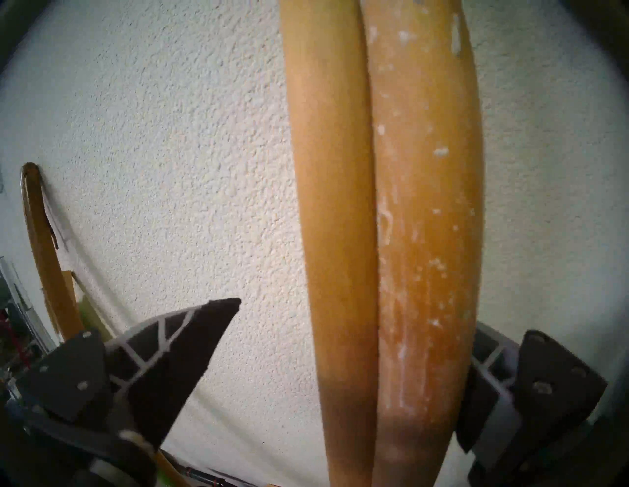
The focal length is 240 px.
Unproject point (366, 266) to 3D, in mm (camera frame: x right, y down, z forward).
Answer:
(13, 6, 56)

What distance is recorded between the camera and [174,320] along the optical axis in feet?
0.257

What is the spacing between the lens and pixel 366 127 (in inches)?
2.01

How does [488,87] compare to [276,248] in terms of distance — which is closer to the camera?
[488,87]

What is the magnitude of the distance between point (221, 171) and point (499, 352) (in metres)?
0.172

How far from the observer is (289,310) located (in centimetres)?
19.1

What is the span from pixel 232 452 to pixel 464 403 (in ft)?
1.709

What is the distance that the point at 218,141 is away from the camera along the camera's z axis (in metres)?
0.151

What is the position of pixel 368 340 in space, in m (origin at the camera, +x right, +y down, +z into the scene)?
(0.015, 0.025, 0.058)

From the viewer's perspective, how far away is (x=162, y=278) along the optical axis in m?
0.223

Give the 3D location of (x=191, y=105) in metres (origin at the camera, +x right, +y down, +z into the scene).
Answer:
(-0.079, -0.088, 0.146)

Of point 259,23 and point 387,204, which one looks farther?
point 259,23

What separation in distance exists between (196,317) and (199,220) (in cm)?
11.8

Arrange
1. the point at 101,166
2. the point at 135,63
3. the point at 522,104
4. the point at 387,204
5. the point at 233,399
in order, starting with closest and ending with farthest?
the point at 387,204, the point at 522,104, the point at 135,63, the point at 101,166, the point at 233,399

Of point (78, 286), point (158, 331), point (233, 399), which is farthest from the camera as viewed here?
point (78, 286)

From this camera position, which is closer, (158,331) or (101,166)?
(158,331)

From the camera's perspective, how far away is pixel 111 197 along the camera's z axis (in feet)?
0.662

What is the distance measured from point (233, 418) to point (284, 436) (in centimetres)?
7.7

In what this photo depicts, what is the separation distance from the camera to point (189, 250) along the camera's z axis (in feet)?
0.645

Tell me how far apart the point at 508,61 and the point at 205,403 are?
0.468 m

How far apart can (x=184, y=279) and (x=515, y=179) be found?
0.258 metres

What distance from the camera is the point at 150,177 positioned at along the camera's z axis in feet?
0.587

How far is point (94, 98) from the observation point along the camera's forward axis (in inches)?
6.49
